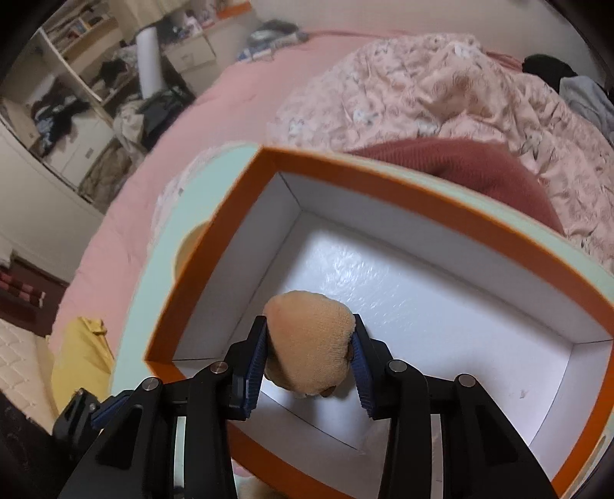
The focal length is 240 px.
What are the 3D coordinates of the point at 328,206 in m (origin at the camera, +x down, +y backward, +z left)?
(-0.032, -0.135, -0.012)

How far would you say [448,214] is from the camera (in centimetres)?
8.0

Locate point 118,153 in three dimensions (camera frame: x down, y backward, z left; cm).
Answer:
(-81.2, -121.2, 141.8)

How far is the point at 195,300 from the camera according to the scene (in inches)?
4.36

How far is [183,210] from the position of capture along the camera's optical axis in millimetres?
211

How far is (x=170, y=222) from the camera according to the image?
0.213 m

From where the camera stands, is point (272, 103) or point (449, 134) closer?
point (449, 134)

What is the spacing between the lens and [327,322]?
0.103 meters

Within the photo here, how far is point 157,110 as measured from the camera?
1046mm

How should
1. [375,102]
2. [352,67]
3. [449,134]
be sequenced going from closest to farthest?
[449,134] → [375,102] → [352,67]

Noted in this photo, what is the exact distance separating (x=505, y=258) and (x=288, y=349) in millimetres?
108

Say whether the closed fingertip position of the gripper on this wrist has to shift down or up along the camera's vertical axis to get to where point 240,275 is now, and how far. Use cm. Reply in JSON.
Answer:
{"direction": "up", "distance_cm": 2.8}

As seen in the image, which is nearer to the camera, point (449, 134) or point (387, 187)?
point (387, 187)

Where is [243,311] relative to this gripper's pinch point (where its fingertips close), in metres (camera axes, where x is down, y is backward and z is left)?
(-0.003, -0.023, 0.043)

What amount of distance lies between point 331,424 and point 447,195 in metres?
0.136

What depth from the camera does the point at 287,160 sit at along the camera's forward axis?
0.357ft

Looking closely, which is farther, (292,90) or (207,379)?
(292,90)

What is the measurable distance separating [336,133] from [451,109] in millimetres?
248

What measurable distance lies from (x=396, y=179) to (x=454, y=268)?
6.8cm

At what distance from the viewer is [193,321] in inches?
4.45

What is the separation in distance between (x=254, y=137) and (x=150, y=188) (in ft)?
1.267

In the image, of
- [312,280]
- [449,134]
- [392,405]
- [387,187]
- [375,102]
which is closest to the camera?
[392,405]

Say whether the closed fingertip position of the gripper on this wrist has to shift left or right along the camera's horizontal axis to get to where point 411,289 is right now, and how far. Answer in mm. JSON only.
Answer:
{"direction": "right", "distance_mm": 60}

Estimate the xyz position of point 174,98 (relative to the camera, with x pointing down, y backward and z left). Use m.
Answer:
(-1.037, -1.058, 0.842)

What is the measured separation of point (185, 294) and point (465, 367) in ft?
0.520

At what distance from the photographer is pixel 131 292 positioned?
1.587 ft

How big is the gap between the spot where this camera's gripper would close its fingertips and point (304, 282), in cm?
3.1
